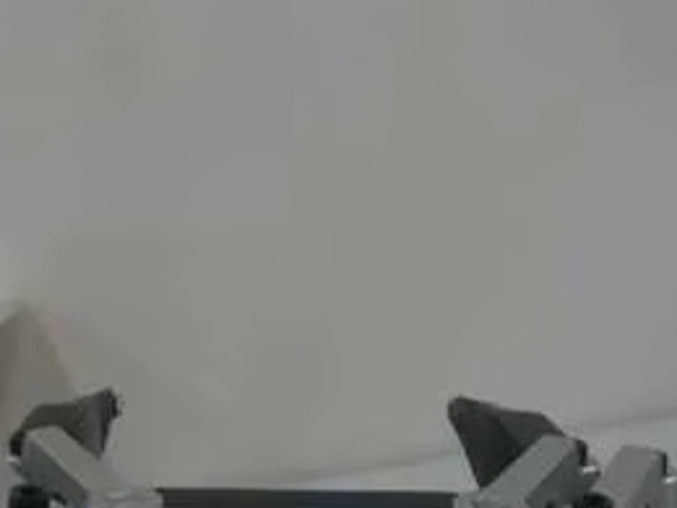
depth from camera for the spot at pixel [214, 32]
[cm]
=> It's roughly 67.7 cm from the lens.
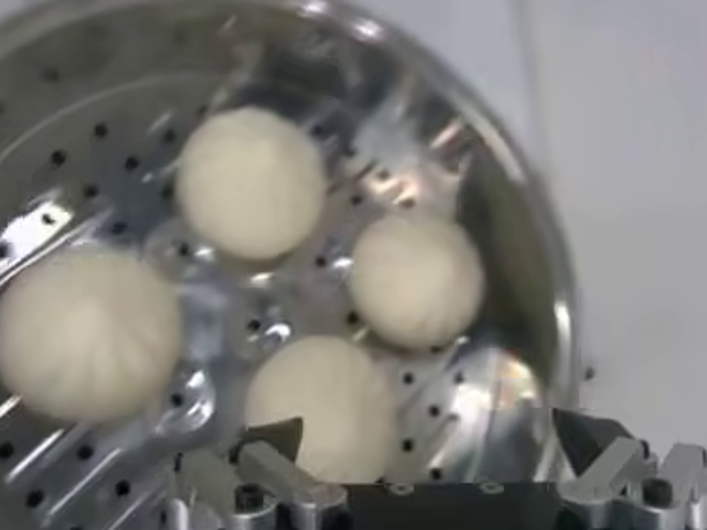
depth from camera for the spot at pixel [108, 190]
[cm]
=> It's roughly 31.4 cm from the lens.
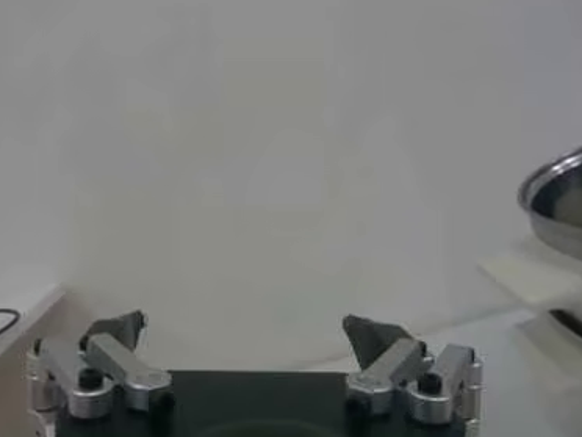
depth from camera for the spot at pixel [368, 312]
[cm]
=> It's roughly 67.6 cm from the lens.
